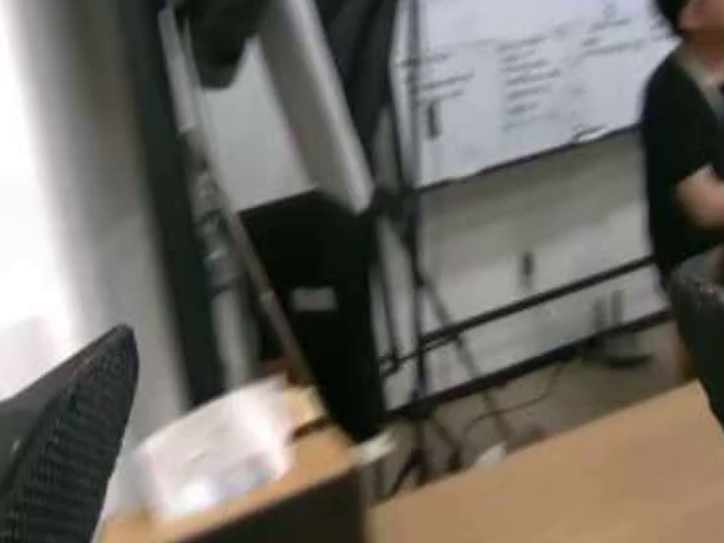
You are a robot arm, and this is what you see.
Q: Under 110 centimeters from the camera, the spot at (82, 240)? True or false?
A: True
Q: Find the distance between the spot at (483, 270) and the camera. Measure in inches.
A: Close to 112.5 inches.
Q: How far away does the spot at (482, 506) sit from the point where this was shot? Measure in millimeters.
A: About 623 millimeters.
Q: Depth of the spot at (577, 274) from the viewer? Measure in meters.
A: 2.958 meters or so.
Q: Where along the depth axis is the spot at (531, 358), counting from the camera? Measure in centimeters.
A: Roughly 294.3 centimeters.
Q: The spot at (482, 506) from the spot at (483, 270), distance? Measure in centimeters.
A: It's about 227.9 centimeters.
